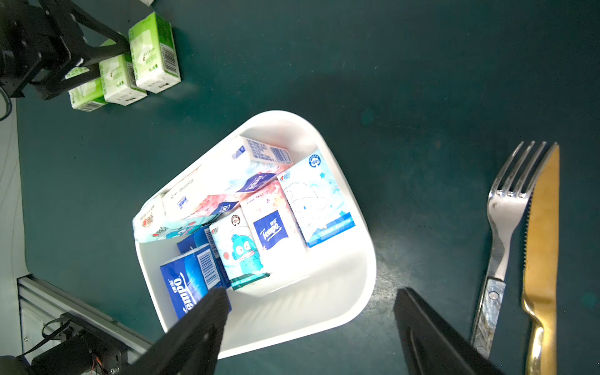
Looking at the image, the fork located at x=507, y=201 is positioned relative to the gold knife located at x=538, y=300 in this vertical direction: up.
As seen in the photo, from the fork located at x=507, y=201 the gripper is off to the left.
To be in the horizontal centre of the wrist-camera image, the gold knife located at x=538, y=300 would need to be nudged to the left.
